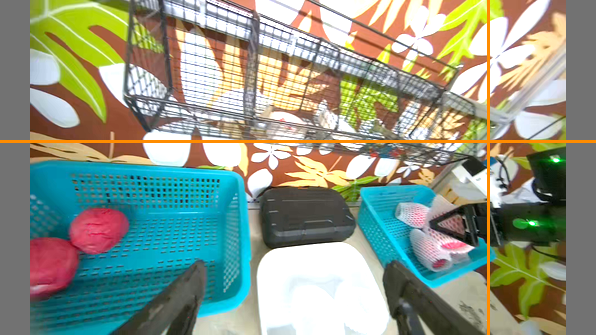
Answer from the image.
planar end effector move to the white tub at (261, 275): 0.064 m to the left; 0.241 m down
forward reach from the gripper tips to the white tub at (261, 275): 0.163 m
